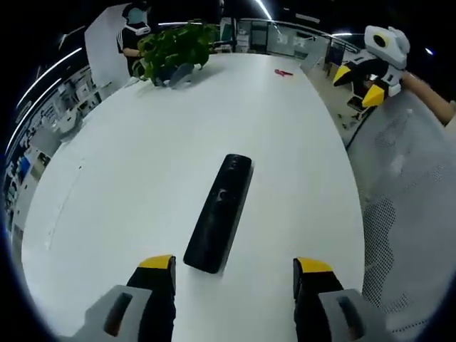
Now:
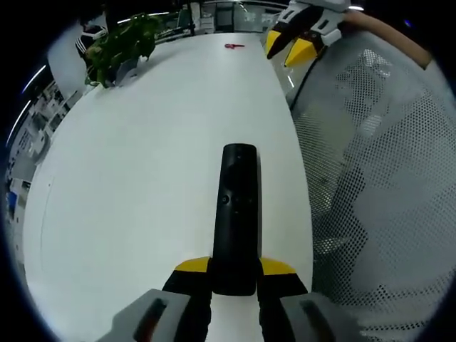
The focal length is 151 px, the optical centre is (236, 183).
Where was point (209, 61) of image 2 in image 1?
[267, 86]
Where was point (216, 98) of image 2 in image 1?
[289, 129]
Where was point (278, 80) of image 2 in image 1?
[330, 117]
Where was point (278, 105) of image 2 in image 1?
[338, 145]
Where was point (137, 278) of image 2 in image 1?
[220, 292]
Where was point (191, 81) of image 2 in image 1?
[259, 104]
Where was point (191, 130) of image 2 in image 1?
[275, 155]
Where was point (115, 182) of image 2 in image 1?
[193, 189]
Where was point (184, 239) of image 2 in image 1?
[280, 253]
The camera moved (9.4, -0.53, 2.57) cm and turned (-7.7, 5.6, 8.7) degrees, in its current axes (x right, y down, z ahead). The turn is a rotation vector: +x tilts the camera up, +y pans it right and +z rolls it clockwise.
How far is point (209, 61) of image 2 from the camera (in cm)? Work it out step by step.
In image 1: (267, 86)
Lens distortion: too large to triangulate
Depth by eye: about 33.9 cm
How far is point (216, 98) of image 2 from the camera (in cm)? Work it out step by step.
In image 1: (289, 129)
Lens distortion: too large to triangulate
Depth by eye: about 23.4 cm
